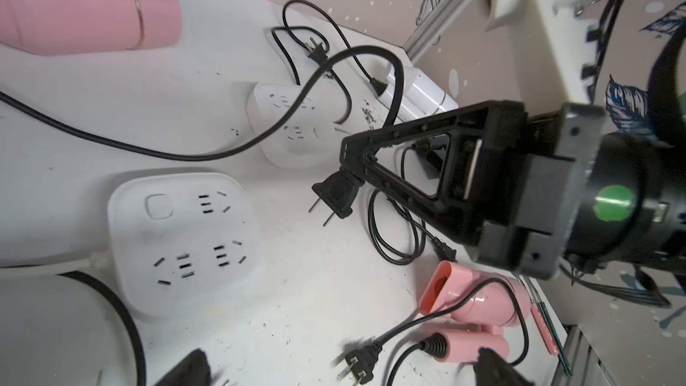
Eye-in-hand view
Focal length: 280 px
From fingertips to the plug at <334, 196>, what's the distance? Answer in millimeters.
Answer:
94 millimeters.
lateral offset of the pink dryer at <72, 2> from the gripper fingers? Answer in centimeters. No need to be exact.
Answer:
Left by 20 centimeters.
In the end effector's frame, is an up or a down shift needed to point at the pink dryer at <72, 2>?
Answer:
Up.
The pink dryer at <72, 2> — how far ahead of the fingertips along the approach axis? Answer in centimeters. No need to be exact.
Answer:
18 centimeters.
